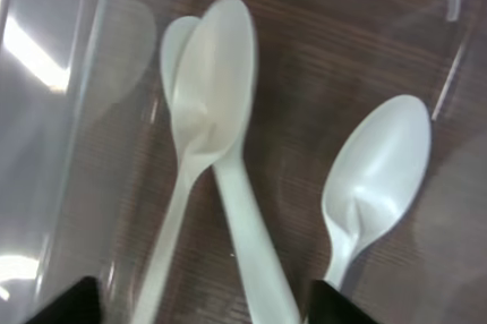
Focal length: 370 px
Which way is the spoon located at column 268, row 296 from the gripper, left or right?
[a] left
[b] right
b
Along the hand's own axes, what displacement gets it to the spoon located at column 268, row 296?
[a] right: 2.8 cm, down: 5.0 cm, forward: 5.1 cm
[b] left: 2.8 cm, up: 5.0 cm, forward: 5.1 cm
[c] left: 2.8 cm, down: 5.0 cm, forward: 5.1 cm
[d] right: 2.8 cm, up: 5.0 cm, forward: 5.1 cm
a
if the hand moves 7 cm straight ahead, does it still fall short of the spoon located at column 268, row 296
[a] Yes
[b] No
b
